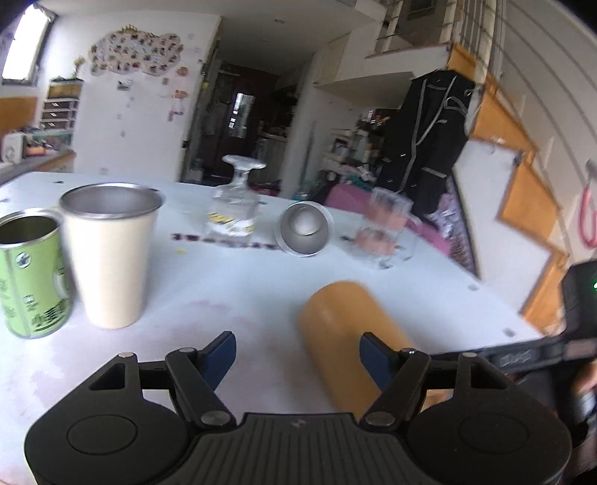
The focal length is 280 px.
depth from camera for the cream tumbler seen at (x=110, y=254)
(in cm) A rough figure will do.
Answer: The camera is 15 cm from the cream tumbler seen at (x=110, y=254).
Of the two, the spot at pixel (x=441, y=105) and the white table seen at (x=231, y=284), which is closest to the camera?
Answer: The white table seen at (x=231, y=284) is in front.
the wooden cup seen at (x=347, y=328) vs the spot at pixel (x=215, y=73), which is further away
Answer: It would be the spot at pixel (x=215, y=73).
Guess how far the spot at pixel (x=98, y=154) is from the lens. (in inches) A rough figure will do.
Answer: That's 74 in.
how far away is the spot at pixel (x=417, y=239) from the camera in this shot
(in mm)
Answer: 792 mm, roughly.
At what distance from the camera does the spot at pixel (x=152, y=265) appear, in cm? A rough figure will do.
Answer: That's 29 cm.
